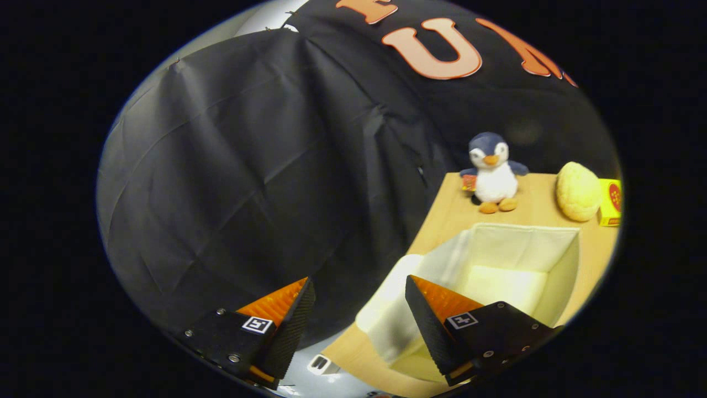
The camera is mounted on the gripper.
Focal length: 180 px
Query: Depth reading at the point at (367,280)? Use mm. Answer in JSON.
Result: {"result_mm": 808}
Query: Who's closer to the camera, the point at (409,214) or the point at (220,156)? Answer in JSON.
Result: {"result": "point at (220,156)"}
Query: What's the depth to the point at (232,249)? Use mm. Answer in JSON.
Result: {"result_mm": 444}
